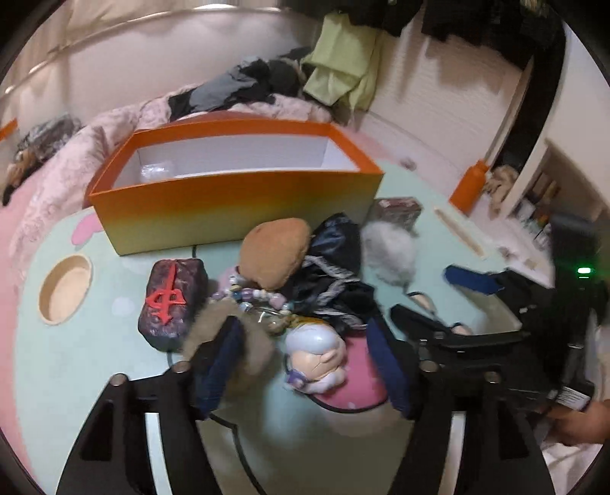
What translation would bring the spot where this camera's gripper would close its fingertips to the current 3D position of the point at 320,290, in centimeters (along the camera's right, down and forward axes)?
(1.0, -1.5, 1.1)

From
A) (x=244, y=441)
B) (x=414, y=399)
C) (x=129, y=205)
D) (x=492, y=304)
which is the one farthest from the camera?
(x=492, y=304)

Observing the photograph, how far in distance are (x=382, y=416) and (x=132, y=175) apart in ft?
0.990

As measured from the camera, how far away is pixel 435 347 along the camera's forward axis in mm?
114

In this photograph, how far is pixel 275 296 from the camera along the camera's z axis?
14.4 cm

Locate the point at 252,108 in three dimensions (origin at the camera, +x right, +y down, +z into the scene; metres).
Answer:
(-0.200, -0.574, 0.748)

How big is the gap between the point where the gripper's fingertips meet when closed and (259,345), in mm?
31

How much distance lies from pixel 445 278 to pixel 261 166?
0.804 feet

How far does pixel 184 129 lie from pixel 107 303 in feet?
0.628

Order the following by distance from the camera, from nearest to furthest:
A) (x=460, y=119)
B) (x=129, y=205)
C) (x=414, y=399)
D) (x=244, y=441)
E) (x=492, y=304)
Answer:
(x=414, y=399), (x=244, y=441), (x=129, y=205), (x=492, y=304), (x=460, y=119)

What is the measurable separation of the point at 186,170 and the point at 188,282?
0.582 feet

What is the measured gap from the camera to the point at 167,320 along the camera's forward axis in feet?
0.358

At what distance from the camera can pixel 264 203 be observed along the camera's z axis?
173 mm

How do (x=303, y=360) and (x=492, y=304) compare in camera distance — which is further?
(x=492, y=304)

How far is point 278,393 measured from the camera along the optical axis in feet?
0.392

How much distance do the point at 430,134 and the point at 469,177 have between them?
0.246 meters

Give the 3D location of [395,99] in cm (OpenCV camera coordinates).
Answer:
(35.9, -63.0, 71.9)

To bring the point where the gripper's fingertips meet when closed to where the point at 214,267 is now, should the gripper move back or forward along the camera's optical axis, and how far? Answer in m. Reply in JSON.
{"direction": "forward", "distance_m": 0.040}

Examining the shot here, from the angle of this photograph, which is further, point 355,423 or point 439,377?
point 355,423

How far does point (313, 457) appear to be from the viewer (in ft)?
0.314

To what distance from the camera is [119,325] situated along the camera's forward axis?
4.84 inches

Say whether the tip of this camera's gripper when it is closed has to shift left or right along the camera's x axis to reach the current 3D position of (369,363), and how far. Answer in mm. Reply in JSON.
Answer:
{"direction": "right", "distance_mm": 42}

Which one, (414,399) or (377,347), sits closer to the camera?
(414,399)

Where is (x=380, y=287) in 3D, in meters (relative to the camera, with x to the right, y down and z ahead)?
(0.061, 0.023, 0.183)

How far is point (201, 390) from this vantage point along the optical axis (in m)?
0.065

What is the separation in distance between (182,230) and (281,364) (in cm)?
12.2

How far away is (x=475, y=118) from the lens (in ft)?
1.599
